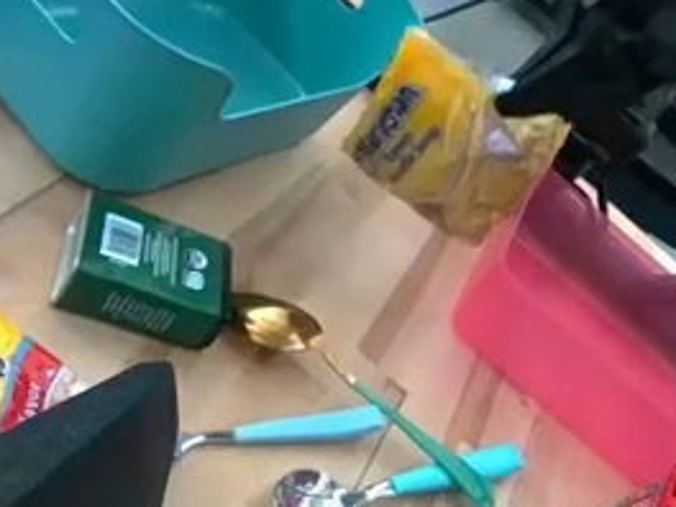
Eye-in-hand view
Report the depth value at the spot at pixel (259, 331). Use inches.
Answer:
It's about 18.0 inches away.
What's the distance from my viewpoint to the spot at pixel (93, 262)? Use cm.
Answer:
I'd say 39.9 centimetres.
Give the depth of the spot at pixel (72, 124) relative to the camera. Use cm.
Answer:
I'd say 44.0 centimetres.
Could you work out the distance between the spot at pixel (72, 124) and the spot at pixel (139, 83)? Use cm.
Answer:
Estimated: 5.7 centimetres.
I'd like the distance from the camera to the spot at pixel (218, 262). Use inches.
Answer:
Estimated at 17.6 inches.
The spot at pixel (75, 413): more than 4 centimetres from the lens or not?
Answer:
Yes.
